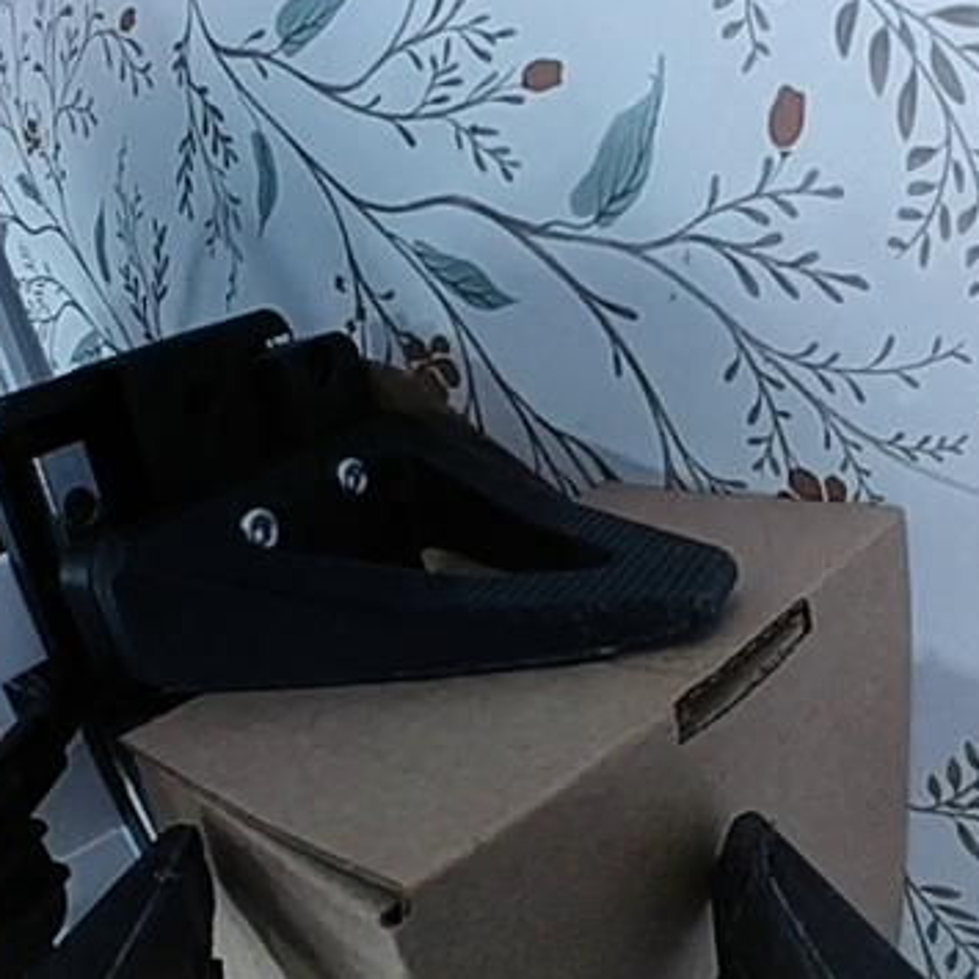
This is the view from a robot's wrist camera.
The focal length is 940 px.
Question: Please give the three-axis offset from the jaws to the plain brown cardboard paper box at pixel 461,867. Use m.
Answer: 0.000 metres left; 0.015 metres up; 0.010 metres back.

